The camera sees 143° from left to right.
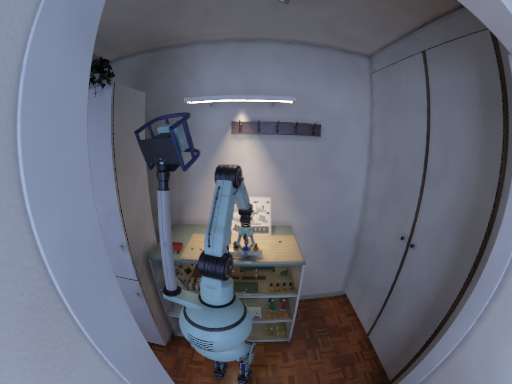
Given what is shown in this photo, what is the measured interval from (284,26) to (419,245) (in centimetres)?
168.0

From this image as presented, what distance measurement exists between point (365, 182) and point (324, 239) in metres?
0.637

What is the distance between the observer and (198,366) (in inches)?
45.20

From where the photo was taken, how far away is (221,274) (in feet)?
2.382

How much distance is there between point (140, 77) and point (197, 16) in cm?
77.1

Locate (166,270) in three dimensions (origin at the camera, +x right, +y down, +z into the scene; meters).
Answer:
(-0.383, 0.336, 0.776)

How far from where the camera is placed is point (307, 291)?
1.940 m

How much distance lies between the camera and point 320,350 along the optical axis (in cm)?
130.6

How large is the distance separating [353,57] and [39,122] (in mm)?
1945

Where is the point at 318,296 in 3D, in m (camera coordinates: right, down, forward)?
(0.680, 1.136, 1.960)

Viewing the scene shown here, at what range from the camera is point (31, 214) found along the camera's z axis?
13.1 cm

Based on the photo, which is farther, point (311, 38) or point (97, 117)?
point (311, 38)

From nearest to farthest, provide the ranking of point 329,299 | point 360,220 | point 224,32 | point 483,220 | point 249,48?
point 483,220 < point 224,32 < point 249,48 < point 360,220 < point 329,299

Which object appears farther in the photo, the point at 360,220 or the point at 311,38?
the point at 360,220

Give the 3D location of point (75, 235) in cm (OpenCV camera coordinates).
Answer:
(-25.8, 6.2, 20.8)

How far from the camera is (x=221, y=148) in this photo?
5.088 ft

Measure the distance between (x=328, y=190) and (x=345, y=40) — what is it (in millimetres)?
1248

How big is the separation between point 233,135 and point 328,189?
0.893m

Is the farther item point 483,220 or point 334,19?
point 334,19

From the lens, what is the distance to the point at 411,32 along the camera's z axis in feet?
2.518

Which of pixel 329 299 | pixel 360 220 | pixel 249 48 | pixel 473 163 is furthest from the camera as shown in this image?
pixel 329 299

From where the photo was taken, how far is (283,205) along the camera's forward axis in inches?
66.15

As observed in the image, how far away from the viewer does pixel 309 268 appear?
1.857m
